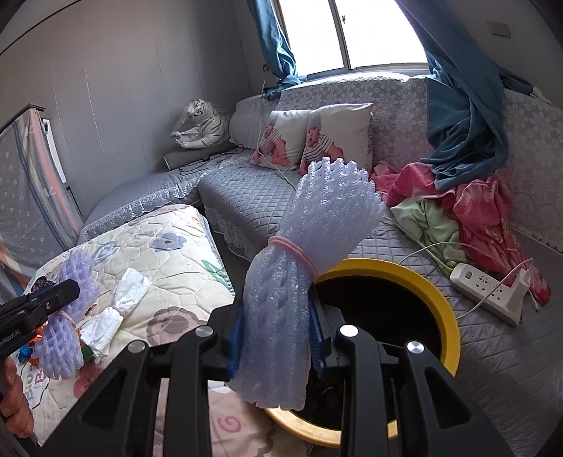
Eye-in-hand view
Between the spot at pixel x=170, y=248 and the spot at pixel x=313, y=329, which is at greater depth?

the spot at pixel x=170, y=248

Work out which of the spot at pixel x=259, y=246 and the spot at pixel x=220, y=270 is closer to the camera.

the spot at pixel x=220, y=270

Tell me by how much the spot at pixel x=348, y=65 is farther from the camera than the spot at pixel x=419, y=268. Use cm.

87 cm

What's the camera depth reading for the spot at pixel x=189, y=141 in cm?

191 cm

